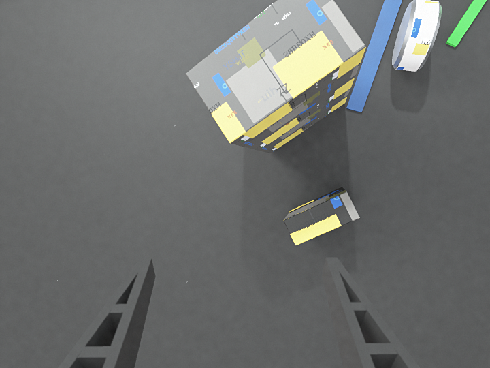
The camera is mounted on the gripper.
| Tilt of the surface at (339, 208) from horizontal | 0° |
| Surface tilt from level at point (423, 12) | 18° |
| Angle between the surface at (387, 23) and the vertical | 90° |
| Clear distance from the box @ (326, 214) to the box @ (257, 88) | 9.8 centimetres |
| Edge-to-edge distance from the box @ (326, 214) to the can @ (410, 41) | 17.9 centimetres |
